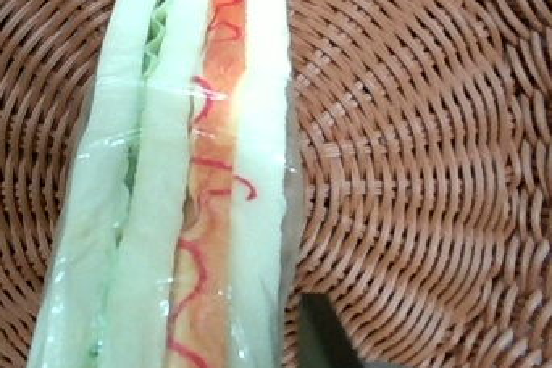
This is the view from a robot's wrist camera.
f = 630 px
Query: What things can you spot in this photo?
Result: I can see a sandwich in clear wrapping, a brown woven basket and a dark object at the bottom edge.
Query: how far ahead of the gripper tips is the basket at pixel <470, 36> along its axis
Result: 61 millimeters.
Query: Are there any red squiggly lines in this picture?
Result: Yes, there are.
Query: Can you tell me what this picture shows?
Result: It shows a close view from above of a plastic-wrapped sandwich with green and orange fillings lying on brown wickerwork.
